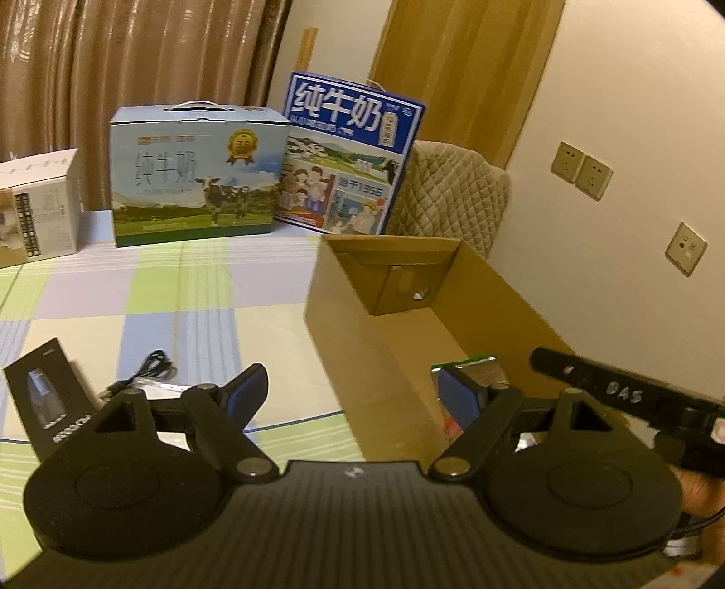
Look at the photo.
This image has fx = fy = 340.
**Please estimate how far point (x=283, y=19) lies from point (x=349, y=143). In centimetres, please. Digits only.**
97.1

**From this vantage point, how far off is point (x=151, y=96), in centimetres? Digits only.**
102.8

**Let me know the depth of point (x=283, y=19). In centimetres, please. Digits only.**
99.6

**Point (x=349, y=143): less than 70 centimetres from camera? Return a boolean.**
True

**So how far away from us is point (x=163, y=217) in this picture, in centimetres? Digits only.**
45.9

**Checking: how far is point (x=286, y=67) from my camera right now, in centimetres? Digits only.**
99.4

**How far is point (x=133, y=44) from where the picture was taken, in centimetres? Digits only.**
81.6

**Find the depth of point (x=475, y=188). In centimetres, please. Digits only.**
80.7

